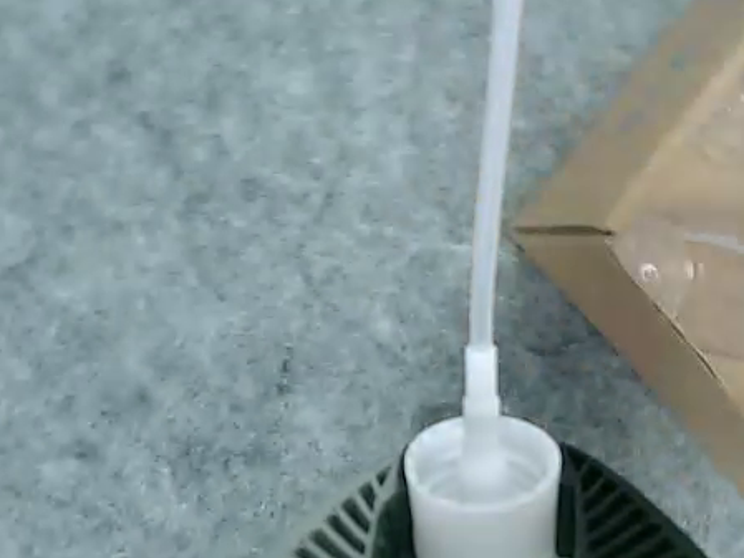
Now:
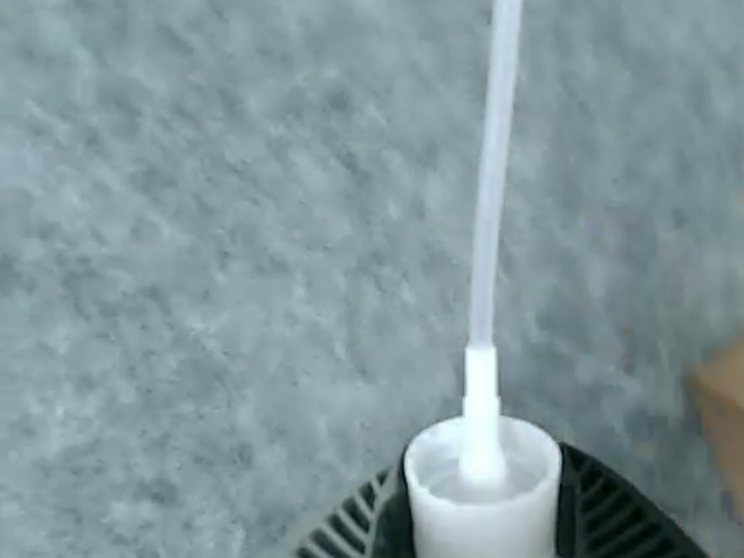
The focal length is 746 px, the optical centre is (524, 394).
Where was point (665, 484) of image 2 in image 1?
[534, 354]
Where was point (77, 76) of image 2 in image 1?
out of view
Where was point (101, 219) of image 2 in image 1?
out of view
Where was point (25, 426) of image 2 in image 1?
out of view
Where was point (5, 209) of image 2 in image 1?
out of view
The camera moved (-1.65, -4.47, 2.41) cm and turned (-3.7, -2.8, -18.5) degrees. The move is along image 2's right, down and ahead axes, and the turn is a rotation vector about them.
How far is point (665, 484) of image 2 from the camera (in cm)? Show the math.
Match in image 1: (534, 354)
Lens distortion: small
Corrected for the turn = (534, 354) rotated by (3.7, 2.8, 18.5) degrees = (590, 317)
Disparity in y = 317 - 484 = -167 px
Pixels from centre = 317 - 394 = -77 px
Depth = (focal length * move down - pixels from centre * move ahead) / disparity = (746 * (-4.47) - (-77) * 2.41) / (-167) = (-3334.62 - (-185.57)) / (-167) = -3149.05 / (-167) = 18.9 cm
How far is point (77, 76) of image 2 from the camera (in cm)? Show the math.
Match in image 1: out of view, so can't triangulate
Depth: about 13.6 cm
